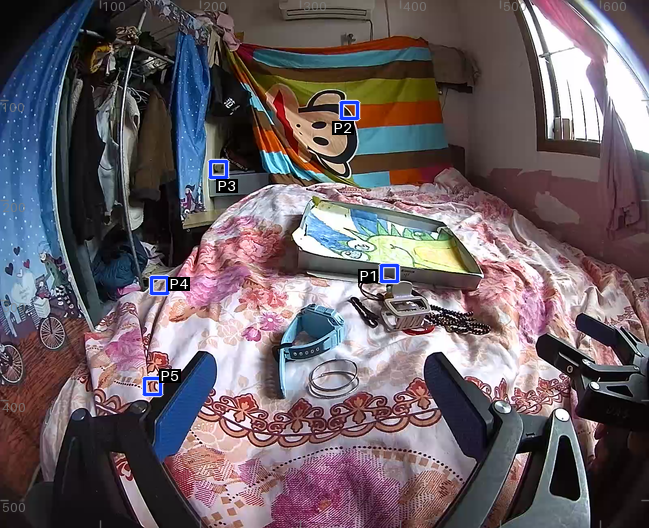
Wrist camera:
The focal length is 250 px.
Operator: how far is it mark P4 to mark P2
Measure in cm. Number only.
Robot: 169.9
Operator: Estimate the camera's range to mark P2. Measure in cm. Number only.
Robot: 145.1
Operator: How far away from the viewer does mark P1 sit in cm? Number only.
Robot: 40.1
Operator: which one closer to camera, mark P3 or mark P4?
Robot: mark P4
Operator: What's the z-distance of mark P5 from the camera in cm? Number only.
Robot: 16.8
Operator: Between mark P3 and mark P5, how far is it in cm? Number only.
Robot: 156.5
